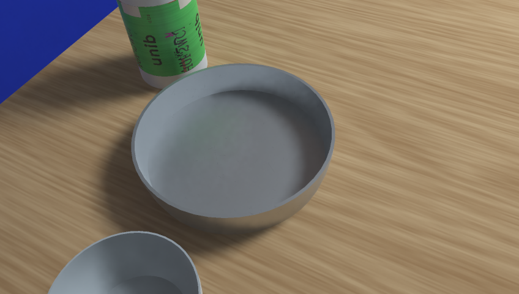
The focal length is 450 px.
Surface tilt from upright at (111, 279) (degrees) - 36°
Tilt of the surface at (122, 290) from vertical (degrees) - 90°
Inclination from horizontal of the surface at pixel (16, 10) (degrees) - 90°
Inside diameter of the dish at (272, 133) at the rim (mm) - 140 millimetres
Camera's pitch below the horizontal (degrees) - 50°
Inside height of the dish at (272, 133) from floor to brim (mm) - 25 millimetres
